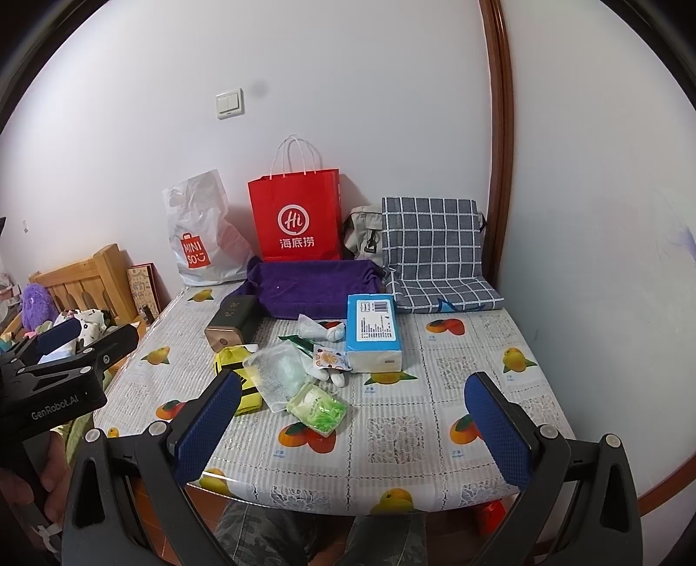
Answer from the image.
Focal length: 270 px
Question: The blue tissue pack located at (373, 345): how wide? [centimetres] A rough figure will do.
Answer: 9 centimetres

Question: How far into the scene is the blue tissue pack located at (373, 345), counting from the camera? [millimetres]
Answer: 419 millimetres

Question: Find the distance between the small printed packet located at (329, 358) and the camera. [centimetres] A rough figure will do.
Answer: 43 centimetres

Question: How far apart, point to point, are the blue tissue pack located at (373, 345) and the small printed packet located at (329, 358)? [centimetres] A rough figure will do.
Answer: 7 centimetres

